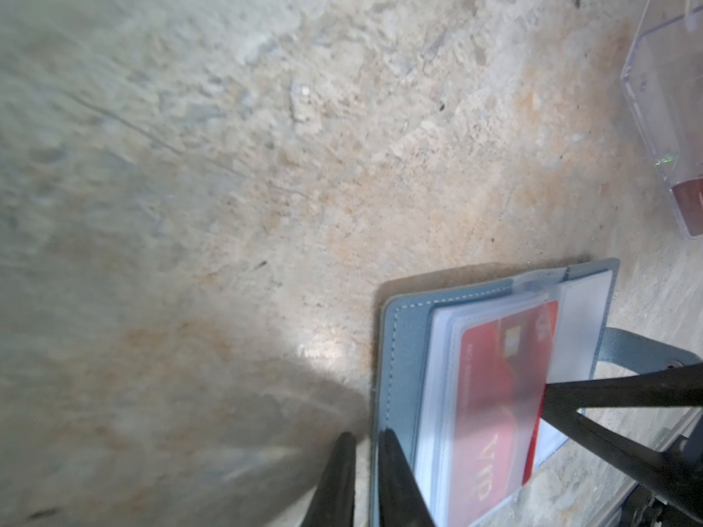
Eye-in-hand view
How much more must the gripper move forward for its fingers to be level with the red VIP credit card at (506, 348) in inches?
Answer: 1.1 in.
The red VIP credit card at (506, 348): left or right of the hand?
Answer: Right.
Is the red VIP credit card at (506, 348) higher or lower than the gripper's aim point in the wrist camera, and by what distance in inches?
Answer: 0.5 in up.
